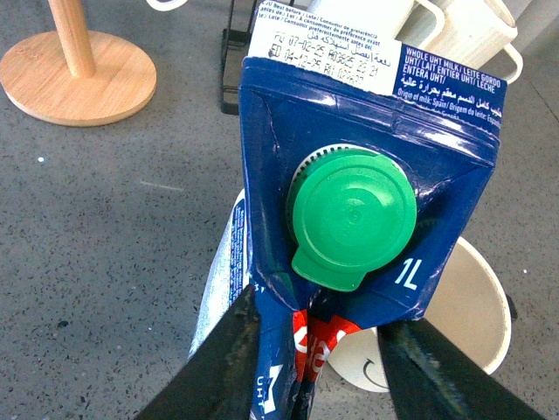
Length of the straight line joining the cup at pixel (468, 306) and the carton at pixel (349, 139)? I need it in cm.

18.4 cm.

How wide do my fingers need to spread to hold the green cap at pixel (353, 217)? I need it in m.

0.028 m.

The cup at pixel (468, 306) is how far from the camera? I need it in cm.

21.6 cm.

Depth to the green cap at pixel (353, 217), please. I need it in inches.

3.1 in.

